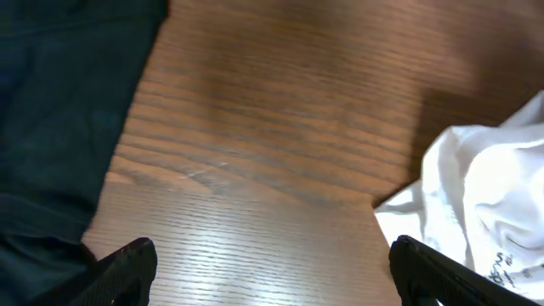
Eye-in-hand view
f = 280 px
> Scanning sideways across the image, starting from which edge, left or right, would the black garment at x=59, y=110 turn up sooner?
left
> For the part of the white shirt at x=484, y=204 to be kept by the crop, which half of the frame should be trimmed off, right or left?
left
